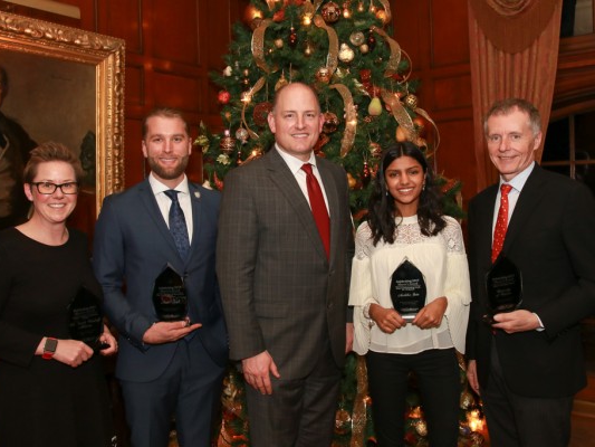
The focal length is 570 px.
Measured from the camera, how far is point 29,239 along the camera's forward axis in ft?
6.93

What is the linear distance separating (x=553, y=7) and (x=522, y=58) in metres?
0.40

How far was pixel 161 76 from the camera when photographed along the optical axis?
5289 millimetres

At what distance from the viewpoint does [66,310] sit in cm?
211

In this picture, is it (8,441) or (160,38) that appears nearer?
(8,441)

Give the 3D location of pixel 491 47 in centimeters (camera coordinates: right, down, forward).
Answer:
(153, -138, 447)

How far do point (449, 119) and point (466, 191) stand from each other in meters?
0.73

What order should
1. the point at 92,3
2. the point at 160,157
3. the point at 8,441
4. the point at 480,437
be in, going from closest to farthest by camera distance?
the point at 8,441
the point at 160,157
the point at 480,437
the point at 92,3

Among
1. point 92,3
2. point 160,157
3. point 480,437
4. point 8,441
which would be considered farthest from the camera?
point 92,3

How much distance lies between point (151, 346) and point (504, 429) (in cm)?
150

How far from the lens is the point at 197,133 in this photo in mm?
5611

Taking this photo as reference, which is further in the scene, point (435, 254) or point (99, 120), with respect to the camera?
point (99, 120)

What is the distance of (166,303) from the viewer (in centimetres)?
226

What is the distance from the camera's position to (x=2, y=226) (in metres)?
3.62

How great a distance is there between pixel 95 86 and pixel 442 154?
326 centimetres

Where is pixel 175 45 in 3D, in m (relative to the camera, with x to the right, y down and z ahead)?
(-1.17, -1.71, 5.41)

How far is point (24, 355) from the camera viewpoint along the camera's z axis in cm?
199

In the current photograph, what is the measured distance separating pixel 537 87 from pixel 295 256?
2.89 meters

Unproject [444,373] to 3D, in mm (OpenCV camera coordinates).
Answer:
(643, 656, 2483)

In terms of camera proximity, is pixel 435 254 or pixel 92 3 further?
pixel 92 3

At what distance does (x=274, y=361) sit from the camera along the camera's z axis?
7.73 feet

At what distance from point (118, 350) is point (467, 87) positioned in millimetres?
4204

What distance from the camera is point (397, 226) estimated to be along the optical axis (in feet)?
8.55
